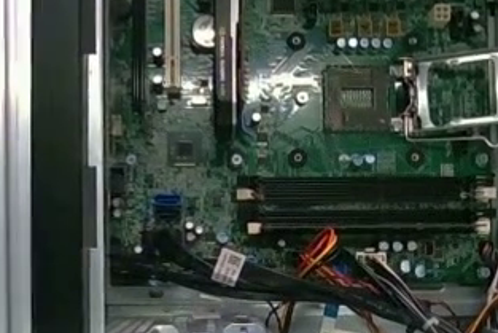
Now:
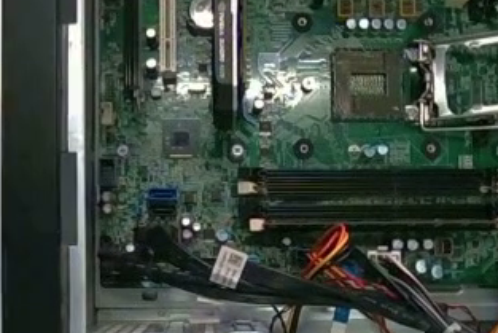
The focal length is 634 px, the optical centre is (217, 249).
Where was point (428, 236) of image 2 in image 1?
[412, 238]
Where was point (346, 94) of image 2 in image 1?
[336, 108]
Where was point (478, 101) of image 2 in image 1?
[458, 114]
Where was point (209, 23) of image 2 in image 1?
[210, 42]
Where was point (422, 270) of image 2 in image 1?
[406, 269]
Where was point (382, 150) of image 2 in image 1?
[370, 159]
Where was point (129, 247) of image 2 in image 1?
[137, 249]
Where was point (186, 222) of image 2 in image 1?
[190, 225]
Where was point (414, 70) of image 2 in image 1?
[399, 85]
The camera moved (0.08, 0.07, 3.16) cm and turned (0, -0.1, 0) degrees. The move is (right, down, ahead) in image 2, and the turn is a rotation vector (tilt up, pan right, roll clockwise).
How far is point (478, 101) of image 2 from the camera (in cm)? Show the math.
Match in image 1: (458, 114)
Lens distortion: small
Without the rotation = (458, 114) rotated by (0, 0.1, 0) degrees = (459, 114)
Shift in x = 459 - 478 = -19 px
Pixels from centre = 459 - 217 = 242 px
Depth = (focal length * move right - pixels from centre * move ahead) / shift = (634 * 0.08 - 242 * 3.16) / (-19) = (50.72 - 764.72) / (-19) = -714 / (-19) = 37.6 cm
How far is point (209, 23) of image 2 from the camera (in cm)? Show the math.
Match in image 1: (210, 42)
Lens distortion: small
Without the rotation = (210, 42) rotated by (0, 0.1, 0) degrees = (211, 42)
Shift in y = 42 - 23 = 19 px
Pixels from centre = 42 - 249 = -207 px
Depth = (focal length * move down - pixels from centre * move ahead) / shift = (634 * 0.07 - (-207) * 3.16) / 19 = (44.38 - (-654.12)) / 19 = 698.5 / 19 = 36.8 cm
